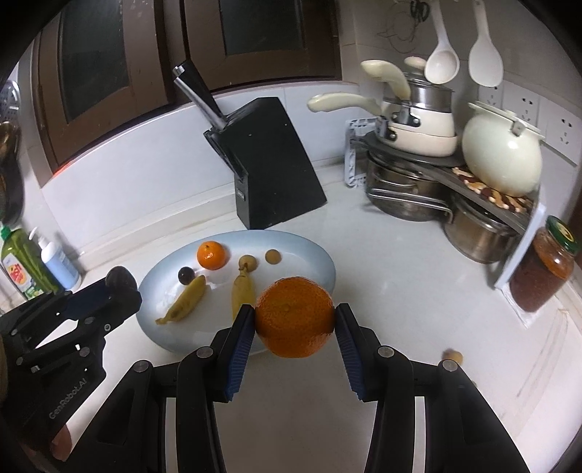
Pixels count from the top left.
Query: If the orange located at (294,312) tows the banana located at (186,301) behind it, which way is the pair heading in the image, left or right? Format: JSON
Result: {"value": "right"}
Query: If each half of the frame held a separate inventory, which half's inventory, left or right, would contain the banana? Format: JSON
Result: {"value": "left"}
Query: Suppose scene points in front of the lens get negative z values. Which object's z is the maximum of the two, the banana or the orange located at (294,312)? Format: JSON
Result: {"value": "the orange"}
